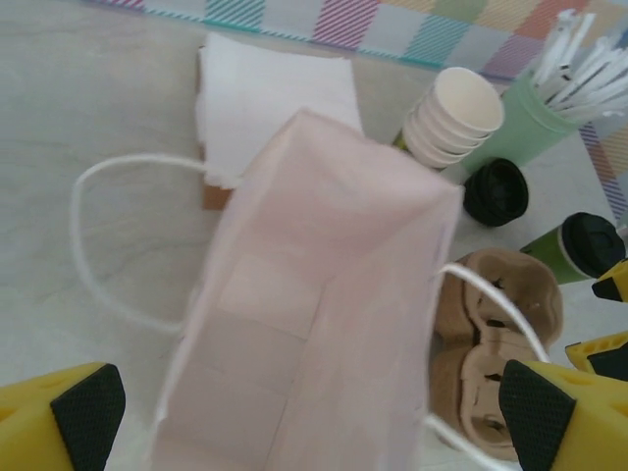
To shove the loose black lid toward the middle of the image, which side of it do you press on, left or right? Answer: right
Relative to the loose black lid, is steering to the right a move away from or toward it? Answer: toward
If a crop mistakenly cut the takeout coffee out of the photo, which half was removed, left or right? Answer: right
